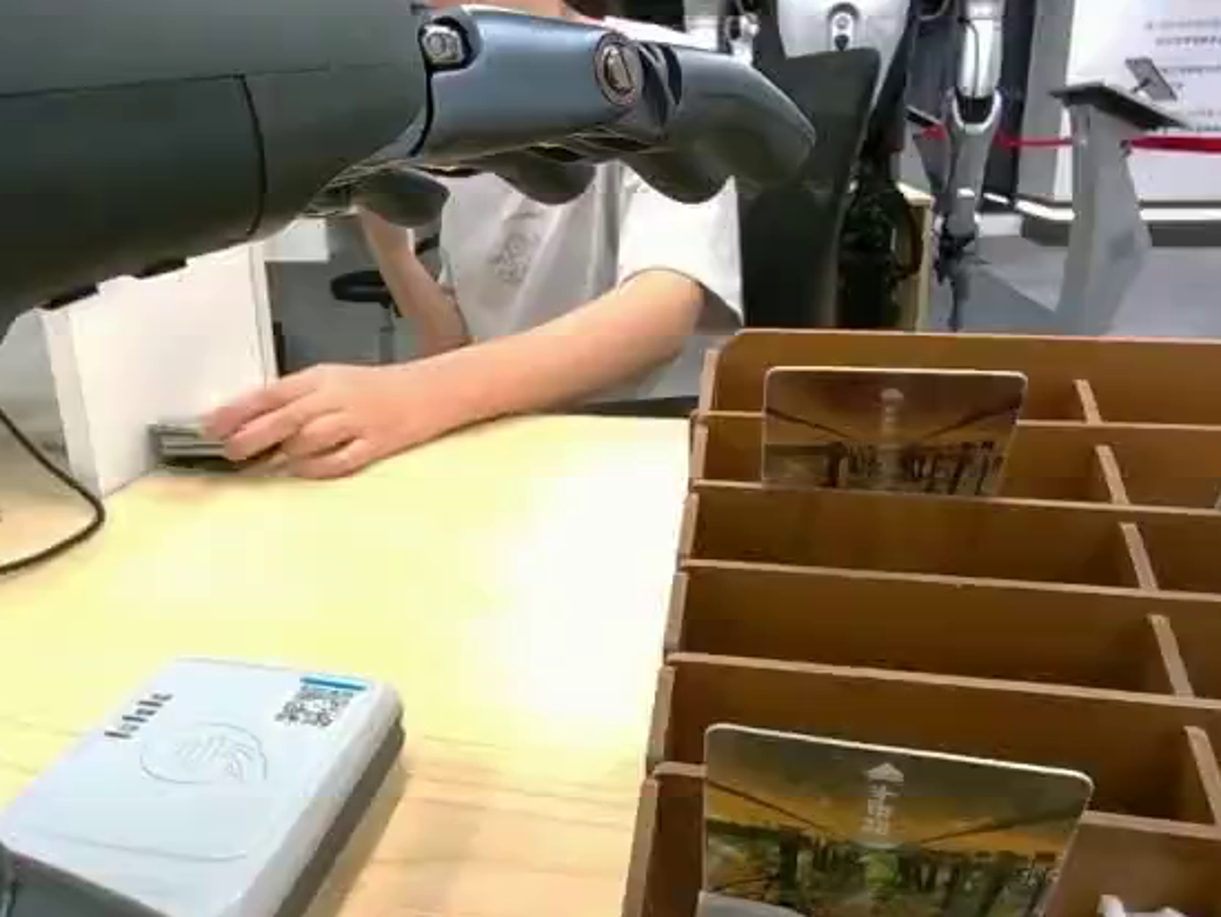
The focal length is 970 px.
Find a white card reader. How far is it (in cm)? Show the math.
Position in the image: (205, 771)
Opposite edges: (102, 722), (373, 846)
Apparent size = sqrt((373 - 102)**2 + (846 - 722)**2) = 298 px
Physical size ~ 8.2 cm
Distance = focal length * physical size / apparent size = 970 * 8.2 / 298 = 26.7 cm
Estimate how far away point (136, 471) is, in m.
0.528
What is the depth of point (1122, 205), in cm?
213.5
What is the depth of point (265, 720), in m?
0.266
